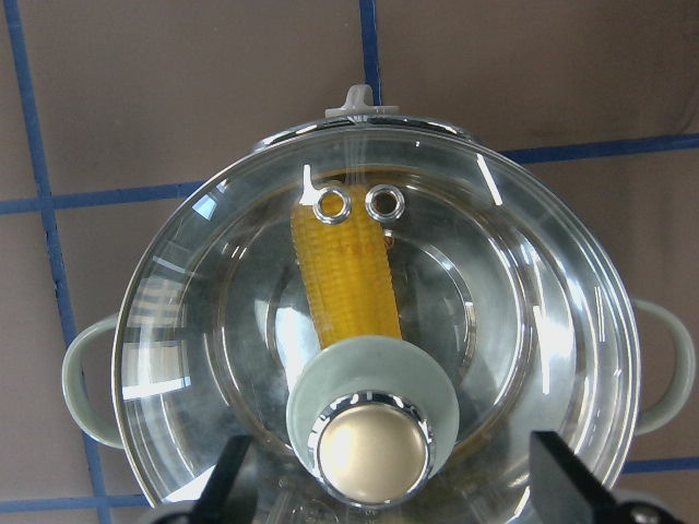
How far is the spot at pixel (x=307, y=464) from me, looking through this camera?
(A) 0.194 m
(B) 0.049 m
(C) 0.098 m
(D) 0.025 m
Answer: (A) 0.194 m
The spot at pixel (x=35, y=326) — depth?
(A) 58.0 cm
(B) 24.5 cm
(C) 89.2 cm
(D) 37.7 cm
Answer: (D) 37.7 cm
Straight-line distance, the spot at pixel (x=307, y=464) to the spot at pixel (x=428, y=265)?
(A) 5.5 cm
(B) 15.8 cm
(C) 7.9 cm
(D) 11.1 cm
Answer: (B) 15.8 cm
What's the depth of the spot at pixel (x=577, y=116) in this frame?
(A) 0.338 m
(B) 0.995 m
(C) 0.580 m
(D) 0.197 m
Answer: (A) 0.338 m
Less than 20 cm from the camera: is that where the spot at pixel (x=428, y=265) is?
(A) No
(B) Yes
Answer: (A) No
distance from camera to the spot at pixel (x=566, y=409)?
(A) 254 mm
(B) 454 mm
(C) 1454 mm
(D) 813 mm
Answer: (A) 254 mm
